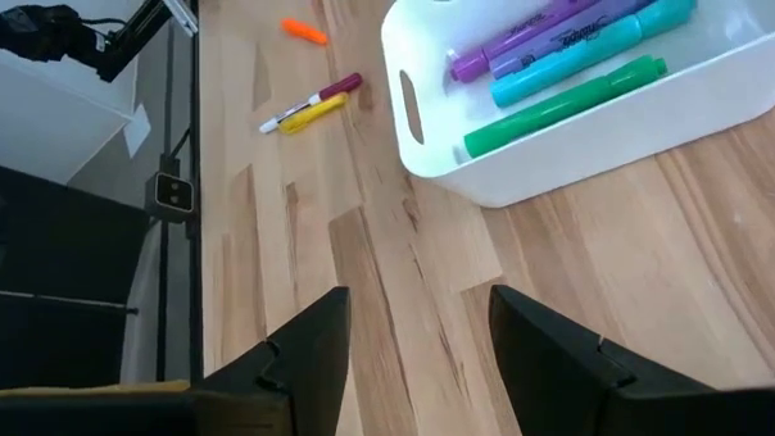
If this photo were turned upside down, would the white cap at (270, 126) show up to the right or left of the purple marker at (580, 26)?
right
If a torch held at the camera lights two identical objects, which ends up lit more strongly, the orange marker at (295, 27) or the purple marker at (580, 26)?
the purple marker
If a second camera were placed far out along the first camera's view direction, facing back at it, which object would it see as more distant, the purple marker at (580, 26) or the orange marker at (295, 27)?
the purple marker
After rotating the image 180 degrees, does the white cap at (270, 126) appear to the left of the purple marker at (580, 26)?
no
